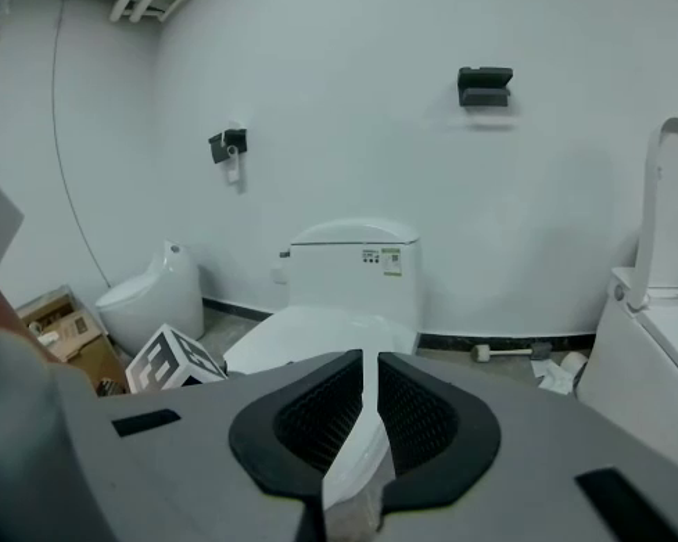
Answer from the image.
Quick one: depth of the spot at (290, 266)?
Options: 44.8 cm | 92.1 cm | 64.3 cm
Answer: 64.3 cm
Nearer to camera: the spot at (326, 89), or the spot at (359, 262)?
Options: the spot at (359, 262) | the spot at (326, 89)
Answer: the spot at (359, 262)
how far away is the spot at (431, 272) from the camera in this shot
Options: 218.4 cm | 76.9 cm | 129.6 cm | 45.6 cm
Answer: 76.9 cm
What's the camera's distance to the spot at (205, 315)?
Options: 223.6 cm | 146.8 cm | 340.7 cm
Answer: 146.8 cm
Distance of the spot at (438, 169) from the lens?
Options: 29.9 cm | 14.6 cm | 7.1 cm | 61.3 cm
Answer: 61.3 cm
The spot at (290, 266) is how far from the spot at (431, 272)?
Options: 29.1 cm | 172.9 cm | 52.8 cm | 95.5 cm
Answer: 52.8 cm
How far is the spot at (205, 315) from the spot at (359, 262)?
Options: 143.9 cm | 270.2 cm | 507.3 cm
Answer: 143.9 cm
